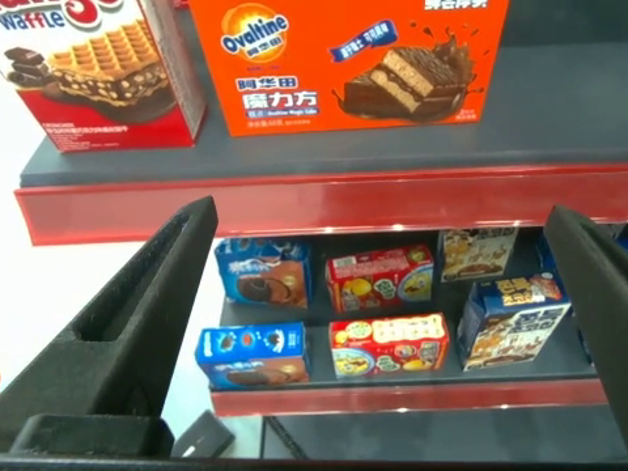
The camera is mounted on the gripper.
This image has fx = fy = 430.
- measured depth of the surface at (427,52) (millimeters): 229
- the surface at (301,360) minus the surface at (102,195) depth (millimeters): 249
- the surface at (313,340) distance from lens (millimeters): 582
